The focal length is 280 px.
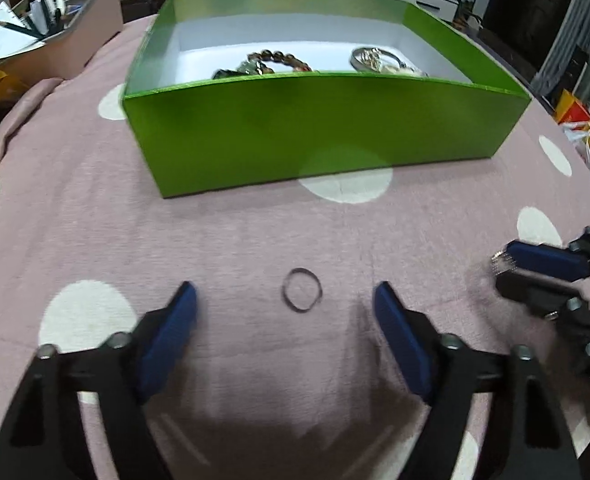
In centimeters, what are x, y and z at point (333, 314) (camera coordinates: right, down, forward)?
(1.9, 3.7, 13.6)

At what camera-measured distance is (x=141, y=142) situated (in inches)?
4.40

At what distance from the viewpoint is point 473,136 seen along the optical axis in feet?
0.56

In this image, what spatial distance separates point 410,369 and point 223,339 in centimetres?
8.4

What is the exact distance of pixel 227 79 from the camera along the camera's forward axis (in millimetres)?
98

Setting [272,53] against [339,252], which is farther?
[272,53]

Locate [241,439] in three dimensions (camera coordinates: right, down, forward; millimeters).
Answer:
(-23, 93, 103)

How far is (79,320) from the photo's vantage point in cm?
11.5

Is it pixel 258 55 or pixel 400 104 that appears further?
pixel 258 55

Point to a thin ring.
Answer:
(303,288)

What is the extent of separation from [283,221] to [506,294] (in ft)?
0.45

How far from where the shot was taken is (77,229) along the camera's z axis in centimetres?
13.8

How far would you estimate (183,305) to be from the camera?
9.8 cm

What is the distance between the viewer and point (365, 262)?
15.0 centimetres

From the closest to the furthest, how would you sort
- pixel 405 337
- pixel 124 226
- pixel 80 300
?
pixel 405 337, pixel 80 300, pixel 124 226

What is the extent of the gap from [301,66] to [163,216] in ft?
0.62

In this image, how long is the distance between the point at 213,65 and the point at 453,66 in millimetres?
247

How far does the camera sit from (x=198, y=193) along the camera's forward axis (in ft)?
0.52
